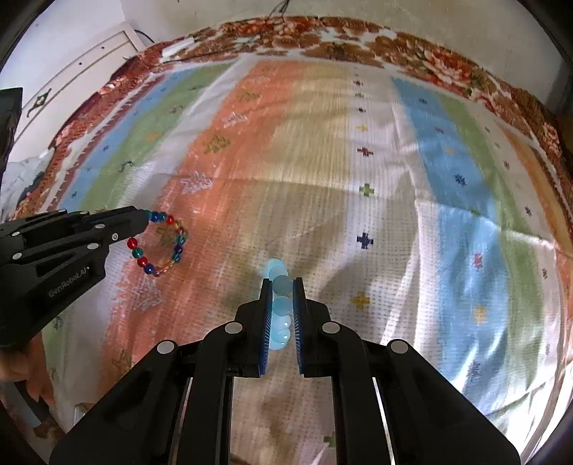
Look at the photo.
- In terms of depth, which comes first from the camera: the spot at pixel (176, 121) or the spot at pixel (437, 234)? Tell me briefly.
- That's the spot at pixel (437, 234).
- How far into the scene is the spot at pixel (142, 152), counting from the camera? (Unit: metres) Tell me briefly.
- Roughly 0.274 metres from the viewpoint.
- In this picture, how far from the camera is the spot at pixel (251, 255)? (Unit: metres) Tell me briefly.
- 0.191 metres or so.
- what is distance of the spot at pixel (410, 231) to the camera
(Unit: metres) Tell me briefly.
- I'd say 0.186 metres.
